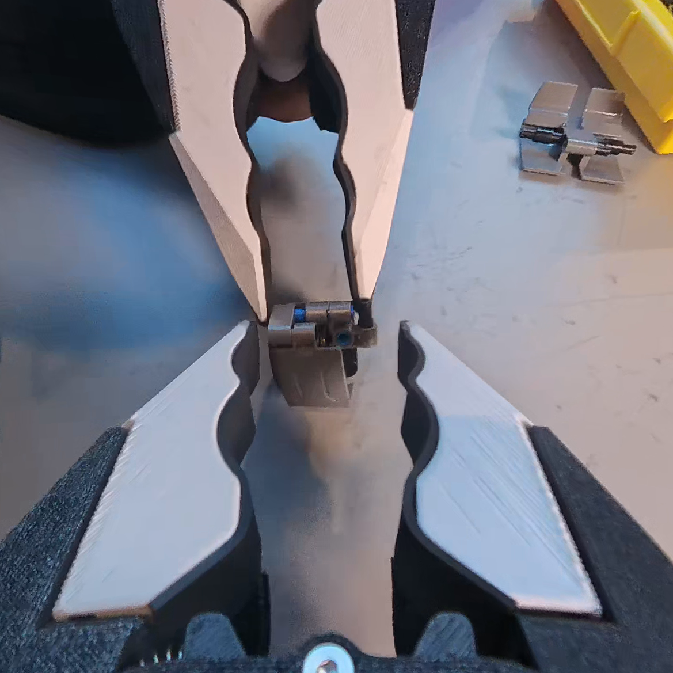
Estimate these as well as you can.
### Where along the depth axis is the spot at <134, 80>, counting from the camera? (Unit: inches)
10.6 inches.

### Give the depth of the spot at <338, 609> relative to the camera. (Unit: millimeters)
151 millimeters.

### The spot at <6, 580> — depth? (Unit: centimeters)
6.2 centimeters.

